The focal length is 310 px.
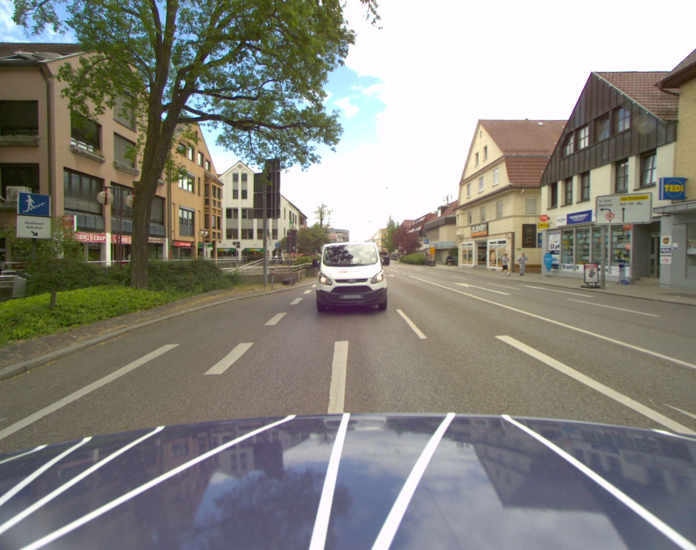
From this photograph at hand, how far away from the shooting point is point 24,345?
5.47m

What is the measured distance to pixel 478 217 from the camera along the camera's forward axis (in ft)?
107

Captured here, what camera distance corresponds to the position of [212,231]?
108 ft

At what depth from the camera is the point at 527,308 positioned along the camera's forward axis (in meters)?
9.08

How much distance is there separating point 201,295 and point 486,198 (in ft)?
88.1

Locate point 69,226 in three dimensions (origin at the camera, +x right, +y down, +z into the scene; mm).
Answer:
(-14743, -2599, 16245)

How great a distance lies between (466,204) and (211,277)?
96.7 feet

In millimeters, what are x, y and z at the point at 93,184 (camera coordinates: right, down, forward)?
(-15850, -5631, 19010)

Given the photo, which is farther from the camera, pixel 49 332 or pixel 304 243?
pixel 304 243

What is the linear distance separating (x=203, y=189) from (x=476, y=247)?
29.8 meters

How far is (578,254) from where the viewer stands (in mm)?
18686

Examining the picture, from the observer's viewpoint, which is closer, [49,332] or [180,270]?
[49,332]

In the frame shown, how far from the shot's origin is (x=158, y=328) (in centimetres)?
751

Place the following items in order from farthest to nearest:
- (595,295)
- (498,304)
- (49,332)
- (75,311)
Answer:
(595,295) → (498,304) → (75,311) → (49,332)

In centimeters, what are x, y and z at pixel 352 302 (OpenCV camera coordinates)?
(10, 69, 803)

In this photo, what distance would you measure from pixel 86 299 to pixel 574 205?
23506 millimetres

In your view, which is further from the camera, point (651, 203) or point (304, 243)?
point (304, 243)

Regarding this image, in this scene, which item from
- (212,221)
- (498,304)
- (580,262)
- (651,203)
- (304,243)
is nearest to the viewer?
(498,304)

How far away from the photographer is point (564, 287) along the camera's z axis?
1526 centimetres

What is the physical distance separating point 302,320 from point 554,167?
20.7 metres

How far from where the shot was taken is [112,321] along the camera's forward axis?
7.28 m

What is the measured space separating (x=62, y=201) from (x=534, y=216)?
1257 inches

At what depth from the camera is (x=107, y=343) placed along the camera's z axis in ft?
19.9
